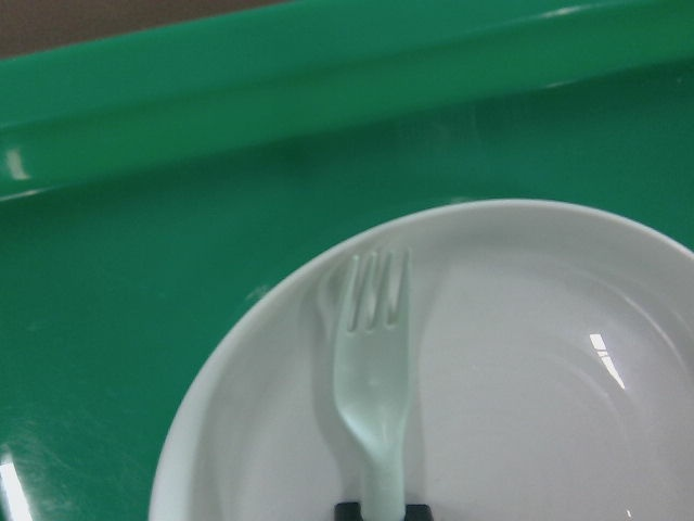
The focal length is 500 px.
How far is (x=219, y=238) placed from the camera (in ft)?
0.449

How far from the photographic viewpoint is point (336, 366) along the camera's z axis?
13.8 centimetres

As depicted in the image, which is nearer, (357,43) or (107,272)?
(357,43)

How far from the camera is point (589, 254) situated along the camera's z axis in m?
0.139

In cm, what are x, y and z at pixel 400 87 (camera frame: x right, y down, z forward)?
(1.3, -4.4, 12.7)

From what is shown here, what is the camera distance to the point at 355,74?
0.396ft

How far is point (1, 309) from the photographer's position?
134mm

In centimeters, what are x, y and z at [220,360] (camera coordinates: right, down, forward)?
(-3.3, 2.5, 12.9)

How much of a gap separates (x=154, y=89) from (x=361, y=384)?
90 millimetres

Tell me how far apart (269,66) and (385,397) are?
0.089m

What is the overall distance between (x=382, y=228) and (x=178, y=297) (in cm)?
5.9

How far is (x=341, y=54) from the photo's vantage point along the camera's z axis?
0.380 feet

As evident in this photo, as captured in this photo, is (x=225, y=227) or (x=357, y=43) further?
(x=225, y=227)

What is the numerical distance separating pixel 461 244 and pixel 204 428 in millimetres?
83

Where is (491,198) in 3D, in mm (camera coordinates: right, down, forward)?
(40, -18, 142)

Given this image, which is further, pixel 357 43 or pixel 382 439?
pixel 382 439

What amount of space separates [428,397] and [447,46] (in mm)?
92

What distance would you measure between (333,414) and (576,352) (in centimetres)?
7.2

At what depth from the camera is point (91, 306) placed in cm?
13.6

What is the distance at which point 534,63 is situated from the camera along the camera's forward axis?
0.130 m

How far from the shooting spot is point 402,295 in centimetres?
13.9
